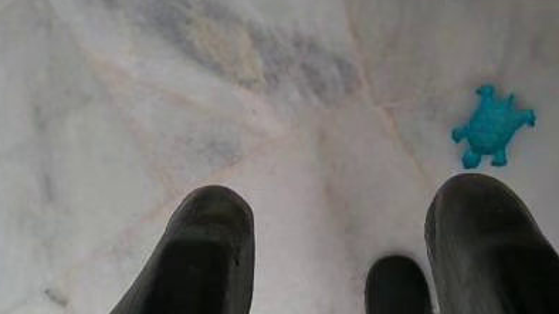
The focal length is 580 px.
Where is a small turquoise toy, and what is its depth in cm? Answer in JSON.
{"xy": [493, 124], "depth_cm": 61.2}
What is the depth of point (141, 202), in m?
0.645
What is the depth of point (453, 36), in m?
0.622
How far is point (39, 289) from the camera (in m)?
0.656
